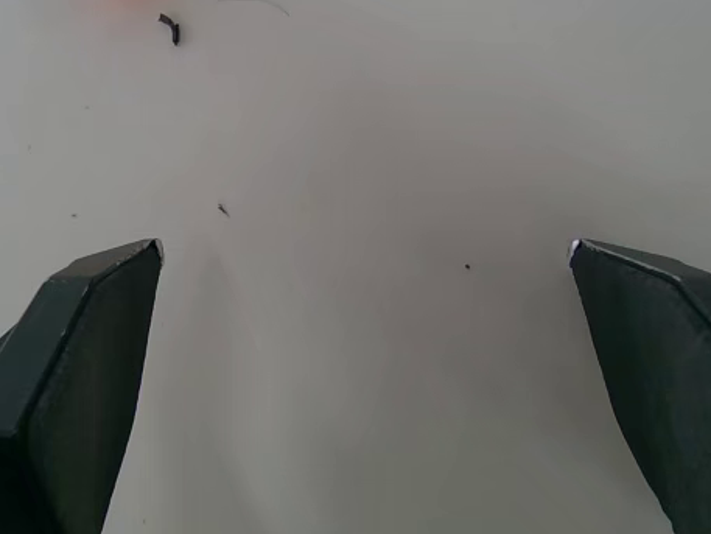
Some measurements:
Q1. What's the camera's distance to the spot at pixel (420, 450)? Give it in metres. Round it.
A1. About 0.10 m.

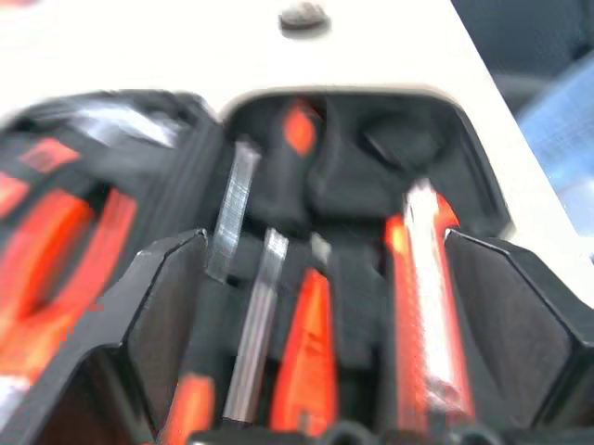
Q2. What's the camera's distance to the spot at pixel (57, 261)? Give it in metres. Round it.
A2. About 0.16 m.

